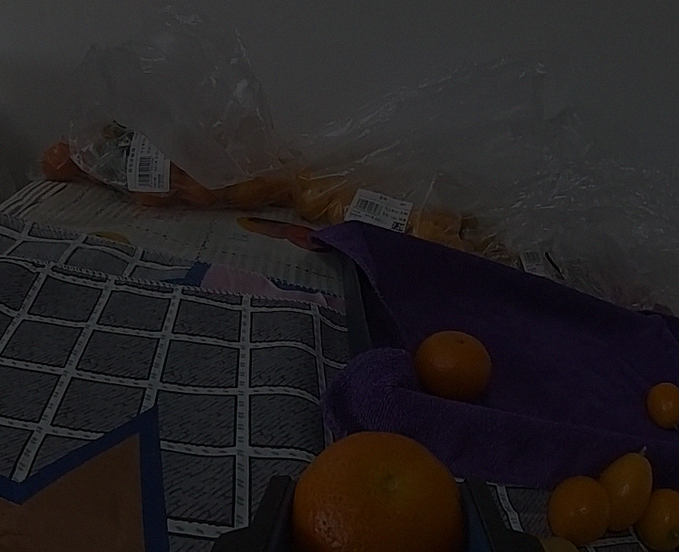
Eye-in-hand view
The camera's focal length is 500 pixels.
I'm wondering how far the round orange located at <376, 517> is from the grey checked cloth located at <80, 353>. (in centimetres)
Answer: About 18.1 cm.
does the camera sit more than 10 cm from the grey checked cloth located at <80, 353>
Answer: yes
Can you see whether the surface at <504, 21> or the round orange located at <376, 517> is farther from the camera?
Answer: That's the surface at <504, 21>.
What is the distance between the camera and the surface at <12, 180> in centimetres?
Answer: Estimated at 45.7 cm.
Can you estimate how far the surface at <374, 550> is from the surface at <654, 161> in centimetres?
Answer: That's roughly 64.4 cm.
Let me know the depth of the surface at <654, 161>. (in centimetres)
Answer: Depth: 54.2 cm.
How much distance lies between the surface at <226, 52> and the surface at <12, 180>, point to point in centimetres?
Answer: My estimate is 32.8 cm.
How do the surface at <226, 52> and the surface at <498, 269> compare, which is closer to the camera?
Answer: That's the surface at <226, 52>.
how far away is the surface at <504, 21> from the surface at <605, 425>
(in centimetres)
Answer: About 42.5 cm.
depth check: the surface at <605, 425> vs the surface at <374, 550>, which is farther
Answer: It would be the surface at <605, 425>.
